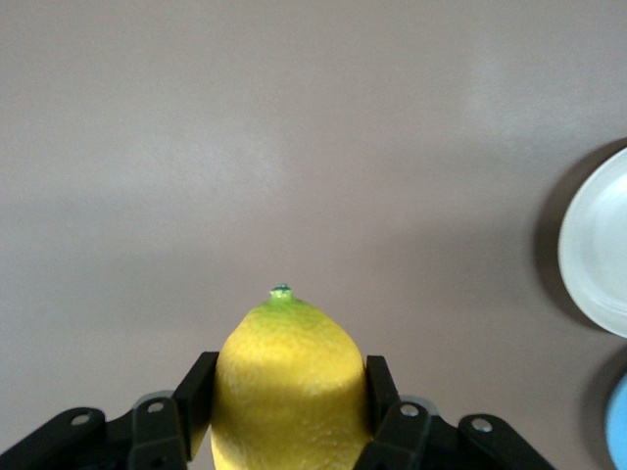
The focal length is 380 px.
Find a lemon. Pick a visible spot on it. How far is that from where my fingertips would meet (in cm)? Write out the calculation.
Where the fingertips would meet: pixel (292, 382), depth ≈ 16.4 cm
Lemon: pixel (290, 403), depth ≈ 12.7 cm
Forward = object depth − fingertip depth = 12.7 − 16.4 = -3.7 cm
Right of the fingertips ≈ 0.2 cm
Down from the fingertips ≈ -0.7 cm
Distance = √(forward² + right² + down²) = √((-3.7)² + 0.2² + (-0.7)²) = 3.8 cm
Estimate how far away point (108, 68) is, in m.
0.378
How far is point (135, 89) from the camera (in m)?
0.380
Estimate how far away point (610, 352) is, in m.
0.390
